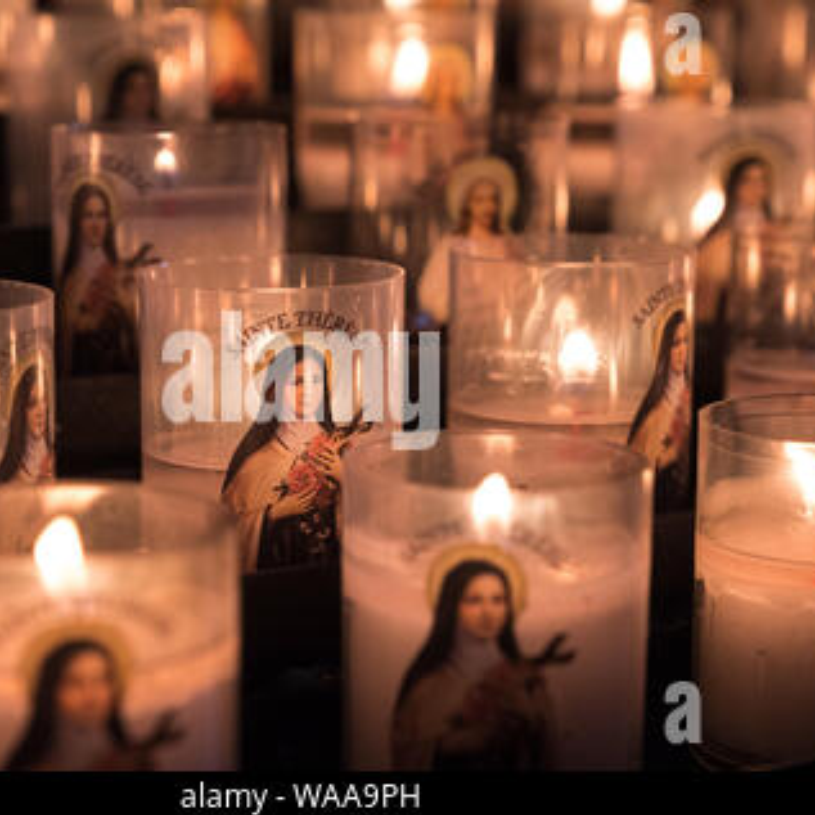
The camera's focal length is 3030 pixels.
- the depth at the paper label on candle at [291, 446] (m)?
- 0.659 m
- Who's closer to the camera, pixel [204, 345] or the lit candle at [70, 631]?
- the lit candle at [70, 631]
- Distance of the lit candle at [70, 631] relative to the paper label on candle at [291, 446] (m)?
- 0.131 m
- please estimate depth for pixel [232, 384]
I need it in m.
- 0.660 m
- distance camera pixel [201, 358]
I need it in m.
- 0.660 m
